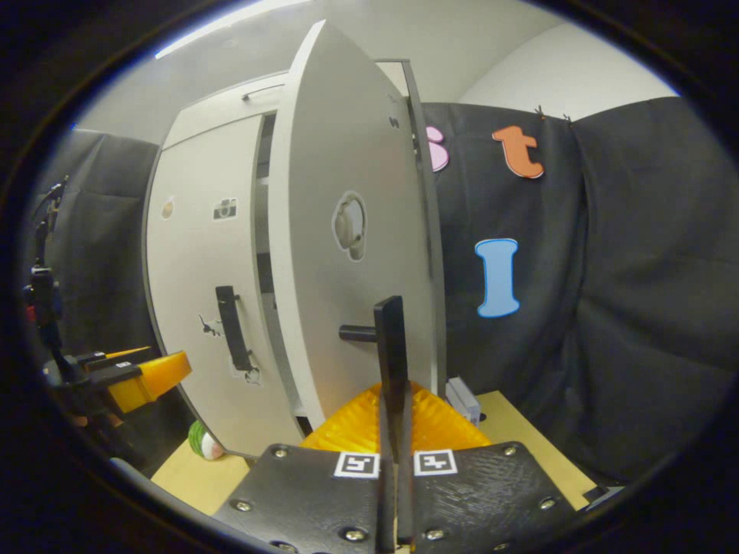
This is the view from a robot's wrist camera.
**how much farther is the spot at <528, 282> compared to the spot at <212, 343>
Reply in plain English.**
The spot at <528, 282> is farther from the camera than the spot at <212, 343> by 43 cm.

**How far off is the spot at <244, 323> from whoever took this picture? Reply in plain English.**
Looking through the camera, the spot at <244, 323> is about 27 cm away.

**What is the depth value of the spot at <489, 178>? Reply in plain English.**
From where the picture was taken, the spot at <489, 178> is about 68 cm away.

**Range to the spot at <194, 271>? Reply in plain English.**
The spot at <194, 271> is at a depth of 26 cm.

**Give an estimate of the distance between the spot at <528, 282> and the spot at <212, 343>. Reply in plain English.**
A string stretched from the spot at <528, 282> to the spot at <212, 343> would measure 86 cm.

**What depth would a depth sensor at the camera report for the spot at <208, 277>? Reply in plain English.**
Seen from the camera, the spot at <208, 277> lies at a depth of 26 cm.

